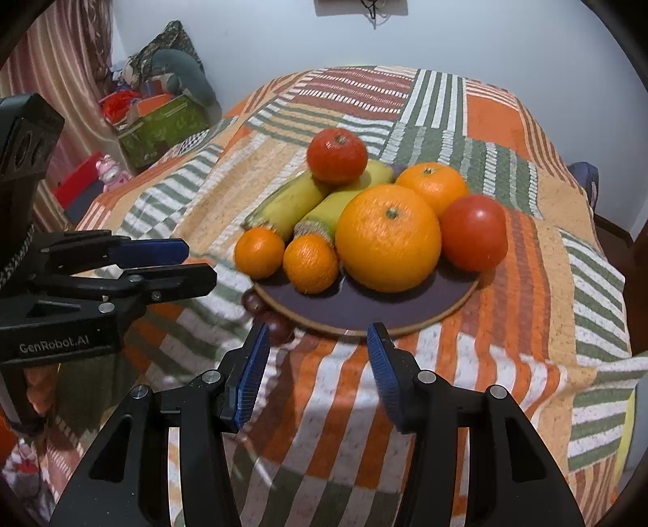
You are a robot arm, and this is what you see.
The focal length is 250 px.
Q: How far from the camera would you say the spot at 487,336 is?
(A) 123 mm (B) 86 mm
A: (A) 123 mm
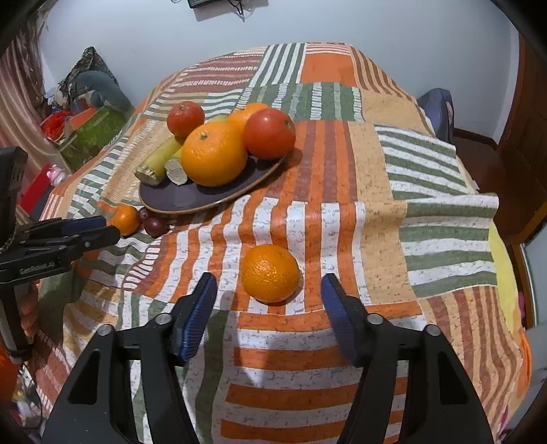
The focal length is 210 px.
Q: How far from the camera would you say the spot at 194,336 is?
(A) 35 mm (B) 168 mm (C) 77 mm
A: (C) 77 mm
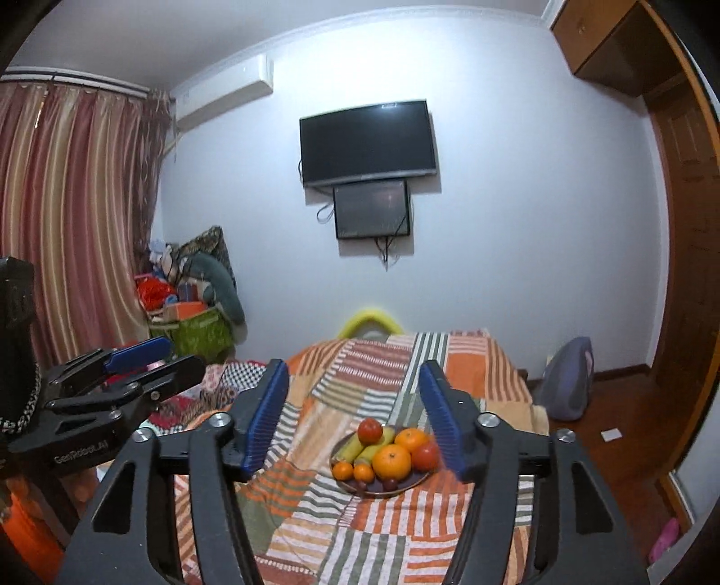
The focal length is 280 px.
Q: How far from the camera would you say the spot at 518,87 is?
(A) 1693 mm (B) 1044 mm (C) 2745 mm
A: (B) 1044 mm
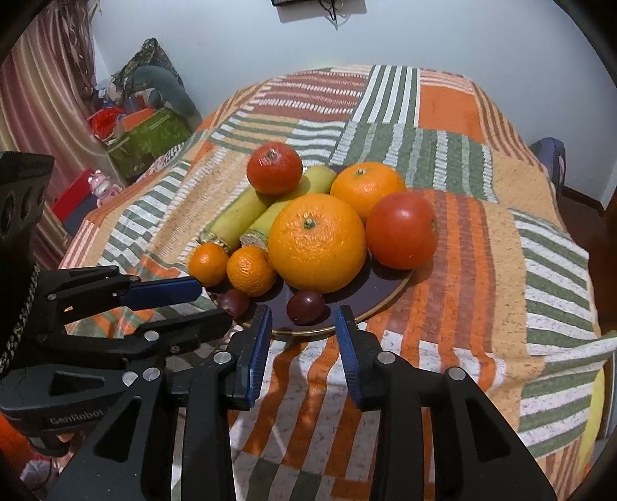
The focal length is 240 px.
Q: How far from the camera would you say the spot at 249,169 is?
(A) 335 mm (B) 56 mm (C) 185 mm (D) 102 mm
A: (C) 185 mm
